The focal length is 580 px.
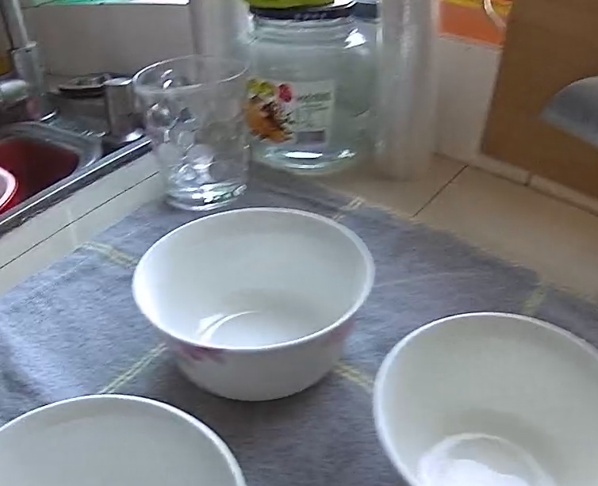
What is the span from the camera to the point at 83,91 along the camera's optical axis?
2.097 feet

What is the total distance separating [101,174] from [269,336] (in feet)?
0.839

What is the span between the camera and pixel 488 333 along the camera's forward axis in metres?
0.244

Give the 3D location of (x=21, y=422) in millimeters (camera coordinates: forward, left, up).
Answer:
(185, 97, -61)

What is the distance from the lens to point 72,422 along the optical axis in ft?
0.626

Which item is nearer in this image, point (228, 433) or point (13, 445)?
point (13, 445)

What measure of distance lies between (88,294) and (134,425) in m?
0.165

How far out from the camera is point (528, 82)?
0.361 meters

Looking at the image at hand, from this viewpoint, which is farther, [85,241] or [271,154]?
[271,154]

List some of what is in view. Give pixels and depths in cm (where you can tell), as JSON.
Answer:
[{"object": "jar", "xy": [306, 82], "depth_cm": 43.1}, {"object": "glass mug", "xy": [194, 131]}]

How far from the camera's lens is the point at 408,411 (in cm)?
22.2

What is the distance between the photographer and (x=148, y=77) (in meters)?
0.409

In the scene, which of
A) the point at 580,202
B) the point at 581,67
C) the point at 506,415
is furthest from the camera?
the point at 580,202

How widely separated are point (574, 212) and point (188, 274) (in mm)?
317

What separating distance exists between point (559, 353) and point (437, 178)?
0.261m

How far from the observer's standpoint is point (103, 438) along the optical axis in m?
0.191

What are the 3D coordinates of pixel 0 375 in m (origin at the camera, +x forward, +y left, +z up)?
(0.271, 0.154, -0.065)

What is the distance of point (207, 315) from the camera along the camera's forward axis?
0.303 m
